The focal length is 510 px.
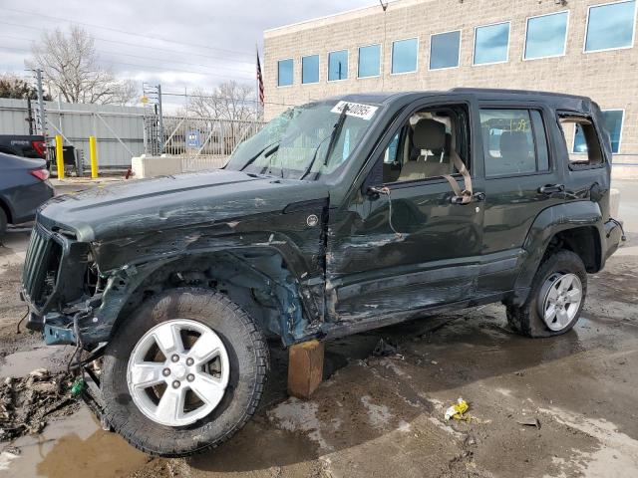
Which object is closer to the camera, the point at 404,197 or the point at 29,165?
the point at 404,197

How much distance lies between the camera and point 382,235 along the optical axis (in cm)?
317

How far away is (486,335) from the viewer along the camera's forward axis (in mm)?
4625

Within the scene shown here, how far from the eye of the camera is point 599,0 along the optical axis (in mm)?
19953

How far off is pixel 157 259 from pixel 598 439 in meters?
2.72

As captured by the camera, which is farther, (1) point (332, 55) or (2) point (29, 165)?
(1) point (332, 55)

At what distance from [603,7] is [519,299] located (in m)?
20.8

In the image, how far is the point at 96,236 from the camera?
7.87 ft

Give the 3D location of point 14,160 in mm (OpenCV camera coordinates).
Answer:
(-4523, -1162, 7539)

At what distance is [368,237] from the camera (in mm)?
3123

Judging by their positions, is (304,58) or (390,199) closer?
(390,199)

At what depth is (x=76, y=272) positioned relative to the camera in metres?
2.53

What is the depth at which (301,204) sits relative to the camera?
289 centimetres

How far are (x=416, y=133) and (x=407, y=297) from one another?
1.23m

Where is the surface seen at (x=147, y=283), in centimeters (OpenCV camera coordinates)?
(-90, 23, 265)

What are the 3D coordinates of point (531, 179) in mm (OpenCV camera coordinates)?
(1657, -462, 3953)

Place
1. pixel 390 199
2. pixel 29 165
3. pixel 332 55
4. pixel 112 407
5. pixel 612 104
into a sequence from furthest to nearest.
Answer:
1. pixel 332 55
2. pixel 612 104
3. pixel 29 165
4. pixel 390 199
5. pixel 112 407

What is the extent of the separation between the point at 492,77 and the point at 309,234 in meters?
23.5

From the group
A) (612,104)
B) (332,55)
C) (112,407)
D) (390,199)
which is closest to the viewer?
(112,407)

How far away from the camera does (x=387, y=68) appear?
2756 cm

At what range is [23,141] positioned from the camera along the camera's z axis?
38.8 ft

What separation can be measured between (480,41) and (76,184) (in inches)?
738

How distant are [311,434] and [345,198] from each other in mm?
1398
